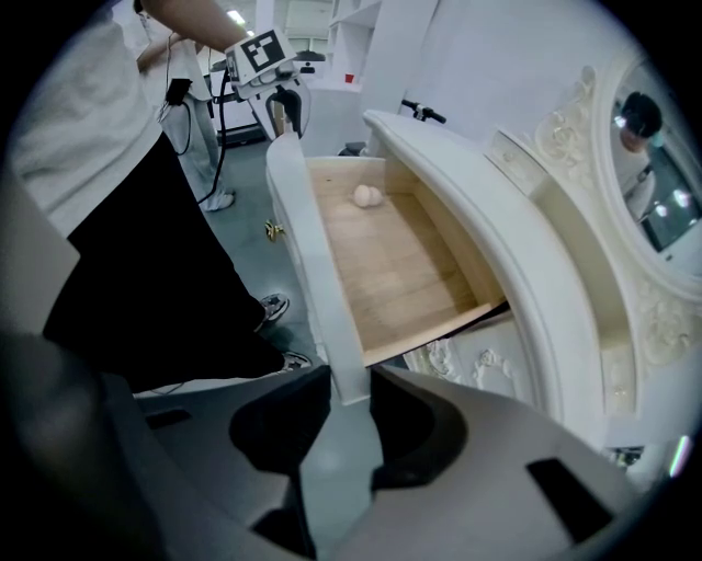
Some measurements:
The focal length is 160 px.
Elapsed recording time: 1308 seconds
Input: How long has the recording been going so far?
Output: The recording has been going for 1308 seconds.
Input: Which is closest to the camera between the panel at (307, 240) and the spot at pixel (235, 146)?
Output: the panel at (307, 240)
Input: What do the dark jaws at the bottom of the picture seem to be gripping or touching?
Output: The edge of the drawer front
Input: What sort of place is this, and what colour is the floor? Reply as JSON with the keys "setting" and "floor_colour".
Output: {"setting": "indoor room", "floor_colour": "grey"}
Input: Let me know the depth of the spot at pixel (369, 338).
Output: 20.7 centimeters
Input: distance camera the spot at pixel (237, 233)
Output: 91.2 centimeters
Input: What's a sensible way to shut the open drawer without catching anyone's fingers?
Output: Push its front slowly, fingers clear
